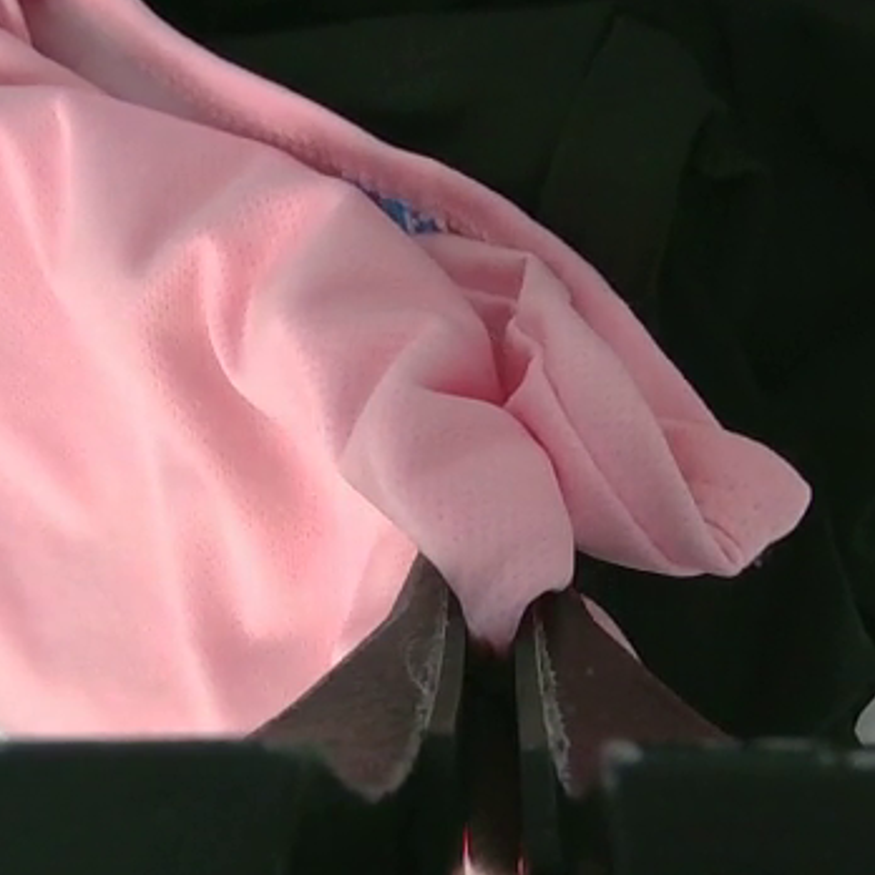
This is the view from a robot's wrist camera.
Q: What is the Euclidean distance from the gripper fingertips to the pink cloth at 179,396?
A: 6.8 cm
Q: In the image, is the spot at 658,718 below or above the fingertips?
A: below
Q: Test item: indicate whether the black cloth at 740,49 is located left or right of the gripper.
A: right
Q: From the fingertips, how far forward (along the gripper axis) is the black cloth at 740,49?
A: 7.9 cm
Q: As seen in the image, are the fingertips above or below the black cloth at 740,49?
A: below
